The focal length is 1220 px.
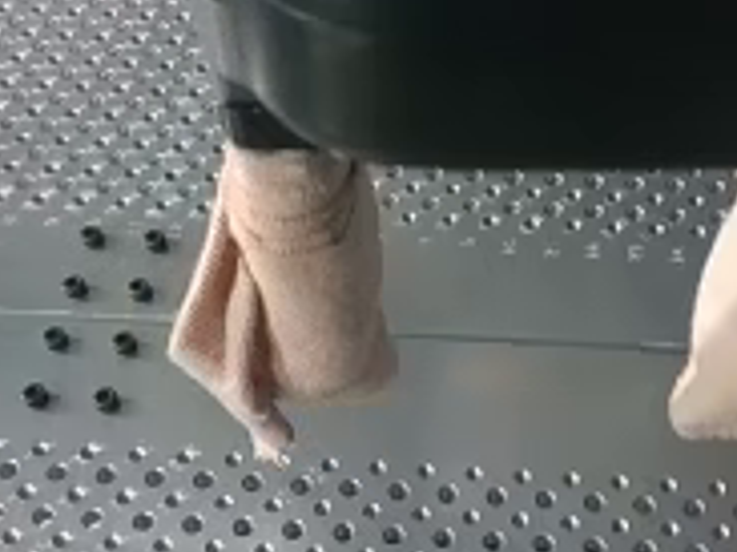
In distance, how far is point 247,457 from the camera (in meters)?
0.52

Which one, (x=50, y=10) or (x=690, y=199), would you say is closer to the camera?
(x=690, y=199)

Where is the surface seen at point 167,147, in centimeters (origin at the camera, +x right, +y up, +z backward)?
(-10.3, 6.6, -64.2)

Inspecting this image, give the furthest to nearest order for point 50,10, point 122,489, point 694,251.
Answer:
point 50,10, point 694,251, point 122,489

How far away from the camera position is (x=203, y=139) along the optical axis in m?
0.64

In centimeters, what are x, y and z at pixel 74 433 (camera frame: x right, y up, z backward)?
(-12.4, -6.7, -53.4)

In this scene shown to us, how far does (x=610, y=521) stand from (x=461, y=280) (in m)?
0.14

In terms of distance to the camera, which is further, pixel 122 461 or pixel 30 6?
pixel 30 6

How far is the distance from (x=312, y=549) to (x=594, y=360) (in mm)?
150

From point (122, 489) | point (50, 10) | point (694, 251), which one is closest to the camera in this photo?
point (122, 489)

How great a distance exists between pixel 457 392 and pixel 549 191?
0.13m

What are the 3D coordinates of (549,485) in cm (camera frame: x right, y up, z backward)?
(7.5, -8.7, -50.1)

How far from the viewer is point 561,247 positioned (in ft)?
1.91

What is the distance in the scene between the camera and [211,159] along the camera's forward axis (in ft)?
2.08

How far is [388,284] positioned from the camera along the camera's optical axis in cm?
57.5

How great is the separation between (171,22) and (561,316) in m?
0.30

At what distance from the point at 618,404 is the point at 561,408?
0.03m

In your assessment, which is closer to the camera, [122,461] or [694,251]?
[122,461]

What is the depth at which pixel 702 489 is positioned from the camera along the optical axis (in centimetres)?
49.4

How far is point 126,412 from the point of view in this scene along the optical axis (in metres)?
0.54

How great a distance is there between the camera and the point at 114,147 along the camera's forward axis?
64.5cm

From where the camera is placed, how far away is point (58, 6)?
71.9cm

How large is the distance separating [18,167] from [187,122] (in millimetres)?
87
